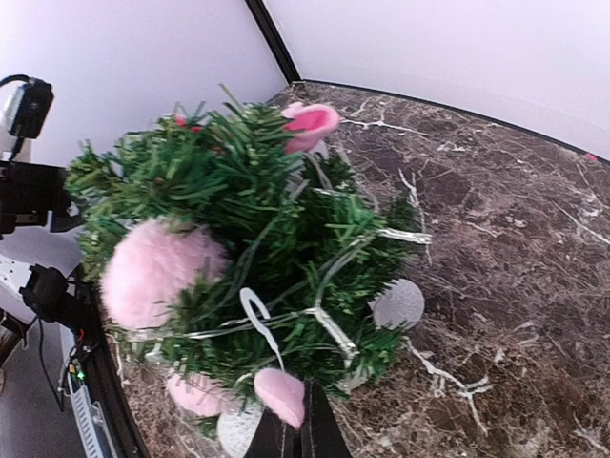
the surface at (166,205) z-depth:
5.1 inches
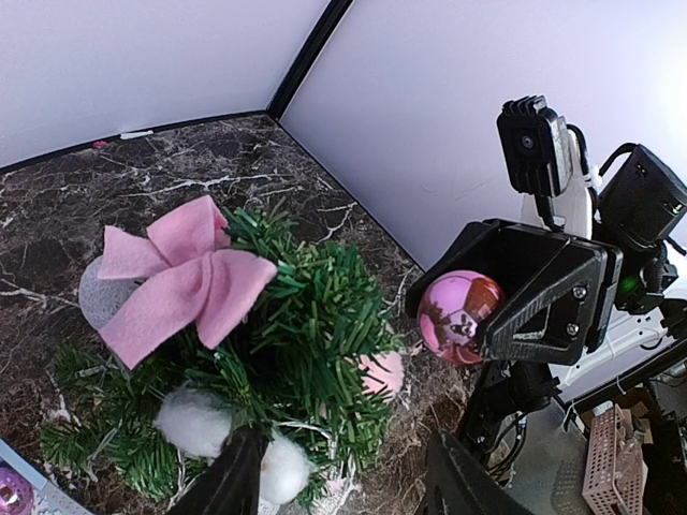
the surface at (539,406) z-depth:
19.0 inches
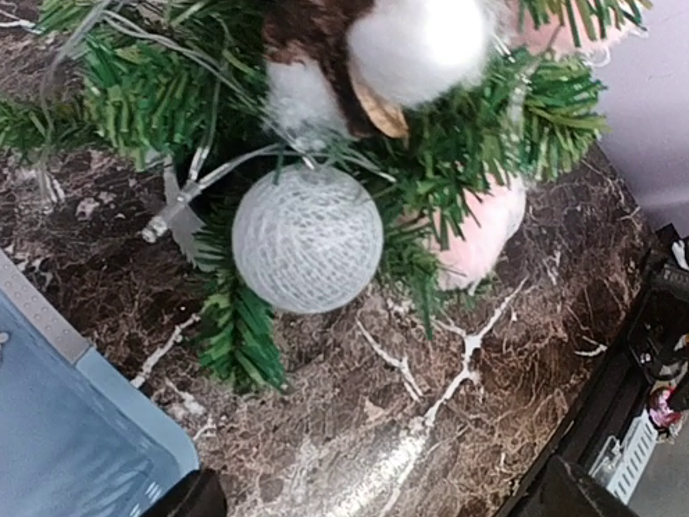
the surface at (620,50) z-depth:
22.4 inches
